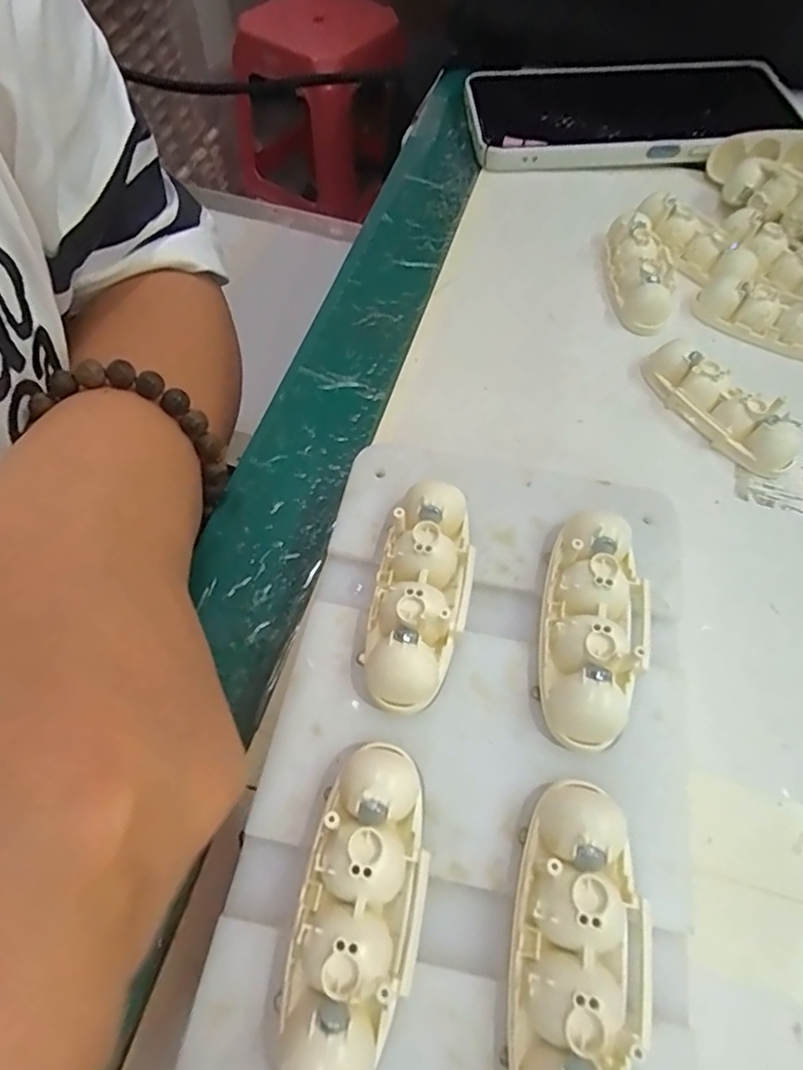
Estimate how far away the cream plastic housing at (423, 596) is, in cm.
15.4
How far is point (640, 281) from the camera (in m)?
0.24
